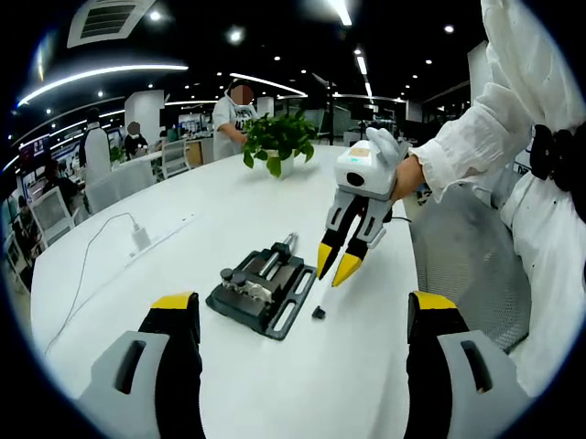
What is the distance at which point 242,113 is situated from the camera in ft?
4.882

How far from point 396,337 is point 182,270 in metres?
0.388

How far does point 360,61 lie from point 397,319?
469.9cm

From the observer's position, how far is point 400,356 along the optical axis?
6.85 inches

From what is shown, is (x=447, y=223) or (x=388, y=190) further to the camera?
(x=447, y=223)

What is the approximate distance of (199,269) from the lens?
32.8 centimetres

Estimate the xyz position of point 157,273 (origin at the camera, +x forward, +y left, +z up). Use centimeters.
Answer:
(30.2, 29.1, -12.1)

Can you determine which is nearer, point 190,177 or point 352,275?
point 352,275

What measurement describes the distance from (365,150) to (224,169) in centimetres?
99.0

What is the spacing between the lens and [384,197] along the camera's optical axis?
23.1cm

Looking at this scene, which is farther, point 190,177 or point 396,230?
point 190,177

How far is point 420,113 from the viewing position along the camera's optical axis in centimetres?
401.7

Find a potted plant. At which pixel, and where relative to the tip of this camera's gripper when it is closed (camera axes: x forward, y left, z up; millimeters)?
(278, 143), offset (630, 87, 345)

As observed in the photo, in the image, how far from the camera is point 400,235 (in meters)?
0.431

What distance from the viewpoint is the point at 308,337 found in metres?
0.218

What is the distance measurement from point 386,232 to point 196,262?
1.446ft

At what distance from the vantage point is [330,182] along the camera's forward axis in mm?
797

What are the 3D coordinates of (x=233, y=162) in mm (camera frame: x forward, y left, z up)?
(1214, 439, 345)
